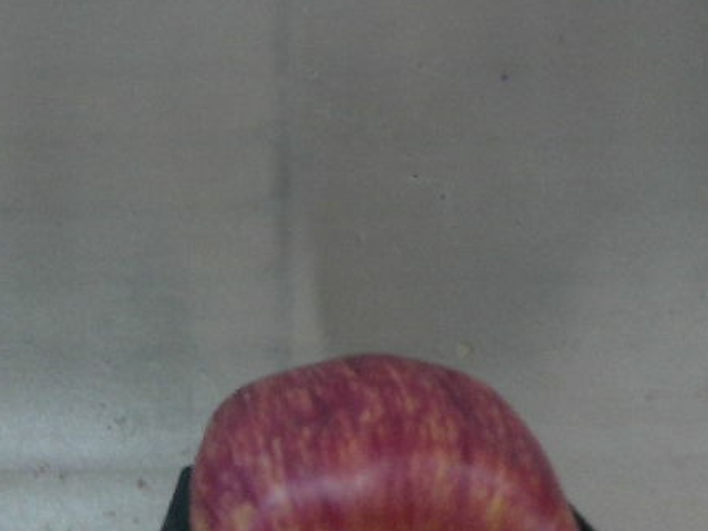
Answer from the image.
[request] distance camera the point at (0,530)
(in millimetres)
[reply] around 209mm
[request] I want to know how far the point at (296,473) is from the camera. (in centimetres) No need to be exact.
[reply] around 13cm
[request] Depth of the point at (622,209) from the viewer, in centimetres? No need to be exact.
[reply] around 22cm
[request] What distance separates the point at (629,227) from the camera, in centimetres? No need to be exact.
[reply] around 22cm
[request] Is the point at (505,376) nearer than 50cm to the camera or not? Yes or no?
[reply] yes
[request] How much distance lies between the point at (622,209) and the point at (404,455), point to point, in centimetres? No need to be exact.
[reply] around 12cm
